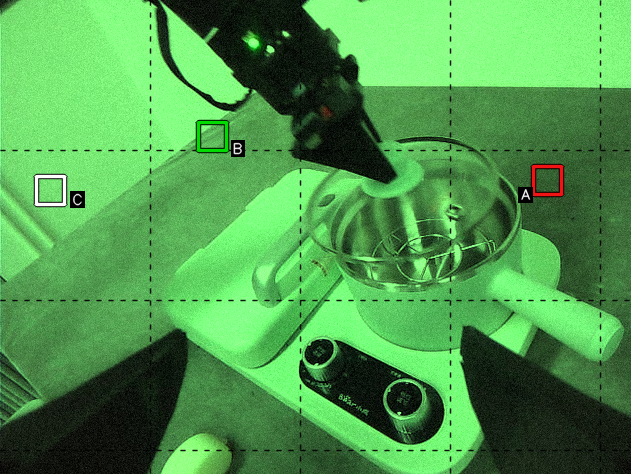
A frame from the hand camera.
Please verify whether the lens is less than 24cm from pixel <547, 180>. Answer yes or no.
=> No.
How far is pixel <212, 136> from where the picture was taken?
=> Approx. 99.5cm.
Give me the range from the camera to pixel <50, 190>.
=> Approx. 139.2cm.
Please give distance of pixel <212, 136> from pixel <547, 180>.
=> Approx. 70.2cm.
